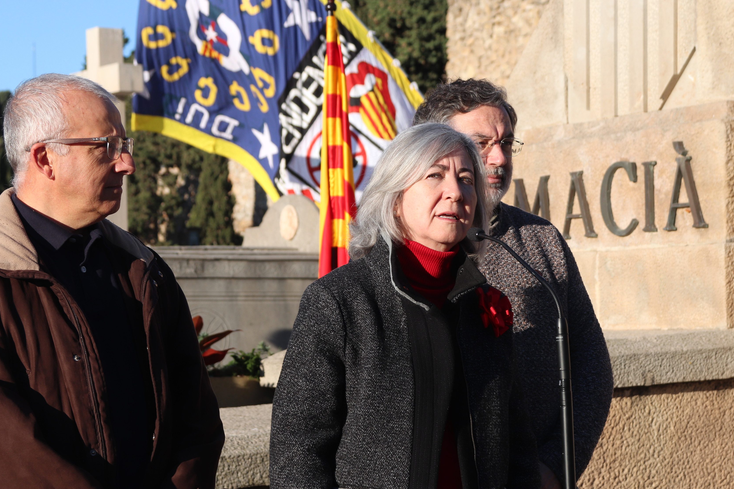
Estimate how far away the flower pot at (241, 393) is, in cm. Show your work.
Edges: (213, 392), (274, 390)
Physical span ≈ 34.8 cm
Apparent span = √((274 − 213)² + (392 − 390)²) = 61 px
Focal length ≈ 990 px
Distance = focal length × physical span / apparent span = 990 × 34.8 / 61 = 564.8 cm
